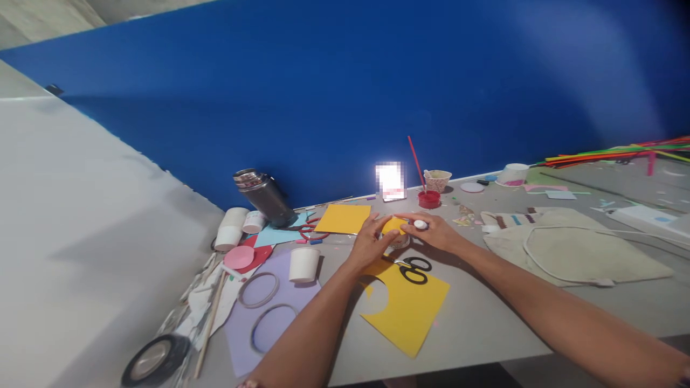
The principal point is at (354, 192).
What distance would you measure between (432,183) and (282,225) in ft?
1.658

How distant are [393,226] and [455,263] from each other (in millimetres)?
154

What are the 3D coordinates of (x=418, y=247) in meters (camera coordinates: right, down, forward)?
(0.147, 0.168, 0.394)

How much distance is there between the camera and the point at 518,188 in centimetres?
50.9

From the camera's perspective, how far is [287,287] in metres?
0.364

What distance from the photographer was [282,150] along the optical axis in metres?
1.051

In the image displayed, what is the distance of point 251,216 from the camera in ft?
1.772

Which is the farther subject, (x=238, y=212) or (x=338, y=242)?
(x=238, y=212)

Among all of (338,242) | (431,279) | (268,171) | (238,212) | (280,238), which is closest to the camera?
(431,279)

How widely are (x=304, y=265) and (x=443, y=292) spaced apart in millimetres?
271

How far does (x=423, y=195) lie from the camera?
20.18 inches

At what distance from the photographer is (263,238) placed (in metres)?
0.511

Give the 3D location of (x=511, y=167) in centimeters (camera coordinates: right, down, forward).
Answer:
(45.7, -9.8, 49.7)

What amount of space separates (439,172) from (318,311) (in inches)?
21.70

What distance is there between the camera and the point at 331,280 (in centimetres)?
29.1

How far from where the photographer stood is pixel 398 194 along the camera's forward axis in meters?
0.572

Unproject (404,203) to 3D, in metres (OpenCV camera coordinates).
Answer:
(0.162, 0.045, 0.551)

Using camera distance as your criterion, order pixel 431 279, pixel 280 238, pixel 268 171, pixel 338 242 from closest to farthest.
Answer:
pixel 431 279
pixel 338 242
pixel 280 238
pixel 268 171

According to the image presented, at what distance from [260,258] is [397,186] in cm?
48.4

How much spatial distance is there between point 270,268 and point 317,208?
26.7 cm

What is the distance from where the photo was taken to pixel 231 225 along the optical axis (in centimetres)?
52.3

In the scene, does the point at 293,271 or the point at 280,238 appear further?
the point at 280,238
